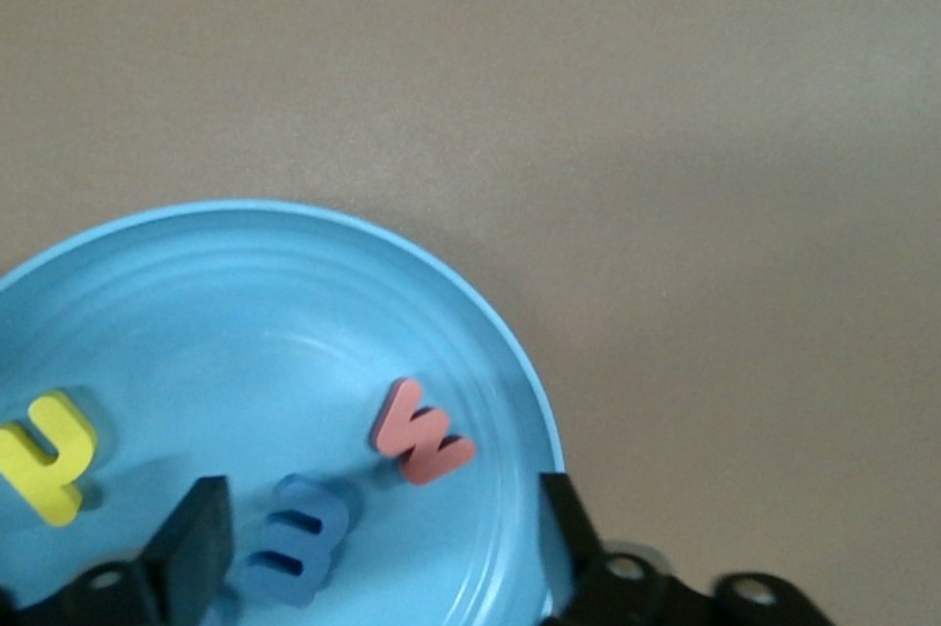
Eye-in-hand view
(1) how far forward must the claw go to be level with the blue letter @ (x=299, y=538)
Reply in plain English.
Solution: Estimated 2.8 centimeters.
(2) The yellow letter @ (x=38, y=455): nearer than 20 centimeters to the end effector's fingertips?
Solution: yes
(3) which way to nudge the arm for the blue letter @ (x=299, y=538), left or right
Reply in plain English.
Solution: left
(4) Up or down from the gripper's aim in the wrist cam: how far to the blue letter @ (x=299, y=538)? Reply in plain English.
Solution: Go 3.0 centimeters down.
